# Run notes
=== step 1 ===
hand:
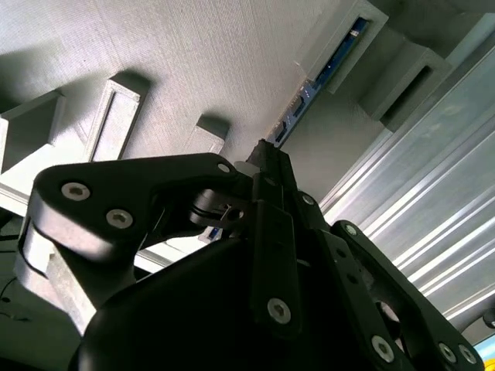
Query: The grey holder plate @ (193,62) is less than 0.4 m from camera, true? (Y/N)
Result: Y.
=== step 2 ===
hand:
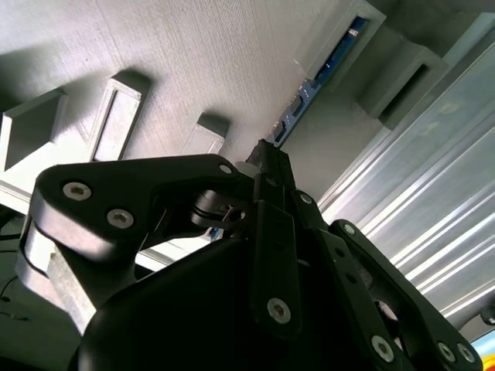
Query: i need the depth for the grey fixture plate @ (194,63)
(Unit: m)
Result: Looks like 0.154 m.
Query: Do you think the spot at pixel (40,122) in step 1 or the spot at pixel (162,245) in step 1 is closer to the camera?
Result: The nearer one is the spot at pixel (40,122) in step 1.
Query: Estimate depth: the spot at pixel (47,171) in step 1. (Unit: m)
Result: It's 0.076 m away.
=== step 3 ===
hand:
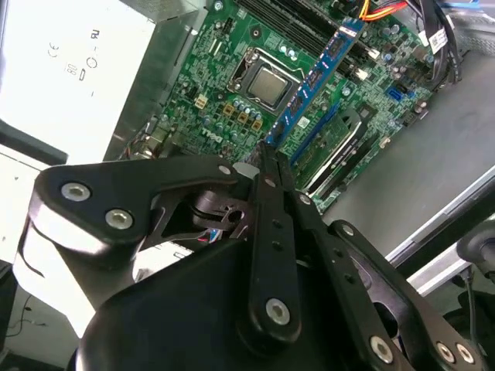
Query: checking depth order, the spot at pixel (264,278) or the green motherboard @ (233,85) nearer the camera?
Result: Going with the spot at pixel (264,278).
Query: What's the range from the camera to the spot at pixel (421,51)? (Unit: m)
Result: 0.304 m or so.
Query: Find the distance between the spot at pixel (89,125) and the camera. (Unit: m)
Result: Close to 0.210 m.
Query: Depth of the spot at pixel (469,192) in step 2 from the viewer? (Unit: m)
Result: That's 0.195 m.
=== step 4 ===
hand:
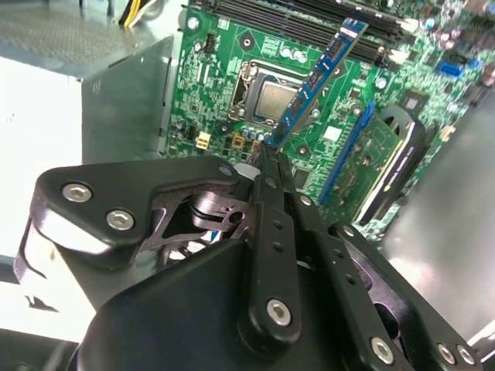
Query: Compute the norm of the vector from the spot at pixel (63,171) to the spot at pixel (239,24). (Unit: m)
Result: Close to 0.198 m.
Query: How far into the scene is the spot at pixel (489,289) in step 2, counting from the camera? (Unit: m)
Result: The camera is 0.241 m from the spot at pixel (489,289) in step 2.
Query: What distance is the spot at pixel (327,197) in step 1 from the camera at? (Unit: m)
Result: It's 0.198 m away.
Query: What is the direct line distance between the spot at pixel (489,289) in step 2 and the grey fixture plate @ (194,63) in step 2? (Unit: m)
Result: Around 0.278 m, point to point.
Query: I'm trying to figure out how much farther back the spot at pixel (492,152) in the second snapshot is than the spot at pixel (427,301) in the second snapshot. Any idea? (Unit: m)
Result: Roughly 0.079 m farther from the camera.
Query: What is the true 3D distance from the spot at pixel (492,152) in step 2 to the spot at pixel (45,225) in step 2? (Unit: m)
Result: It comes to 0.224 m.
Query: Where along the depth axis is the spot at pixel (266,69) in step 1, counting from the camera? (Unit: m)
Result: The spot at pixel (266,69) in step 1 sits about 0.152 m away.
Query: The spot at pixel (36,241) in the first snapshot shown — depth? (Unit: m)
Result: Estimated at 0.075 m.
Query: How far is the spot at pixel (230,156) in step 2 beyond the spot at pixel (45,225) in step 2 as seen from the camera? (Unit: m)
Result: It's 0.111 m deeper.
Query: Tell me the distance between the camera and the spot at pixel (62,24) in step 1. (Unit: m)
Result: 0.144 m.
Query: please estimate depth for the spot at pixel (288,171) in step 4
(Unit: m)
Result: 0.154 m from the camera.
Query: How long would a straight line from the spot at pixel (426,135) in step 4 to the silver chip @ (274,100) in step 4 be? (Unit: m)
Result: Just about 0.135 m.
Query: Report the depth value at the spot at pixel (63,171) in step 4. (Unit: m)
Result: Maybe 0.078 m.
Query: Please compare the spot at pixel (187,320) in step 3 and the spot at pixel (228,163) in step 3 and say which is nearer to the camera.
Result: Looks like the spot at pixel (187,320) in step 3.
